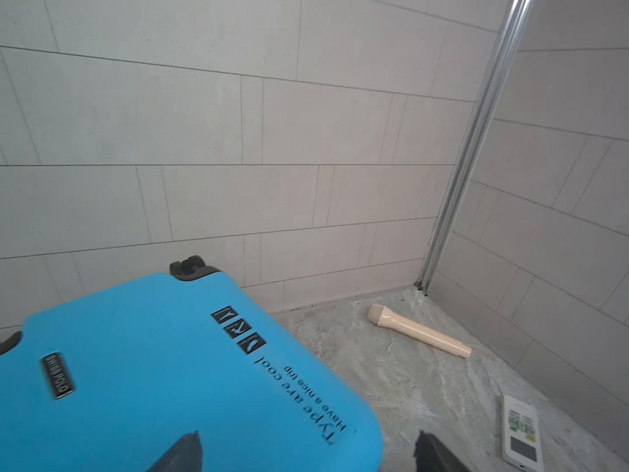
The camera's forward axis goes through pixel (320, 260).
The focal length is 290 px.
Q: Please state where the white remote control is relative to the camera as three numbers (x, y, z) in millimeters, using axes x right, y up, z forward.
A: (362, -245, 500)
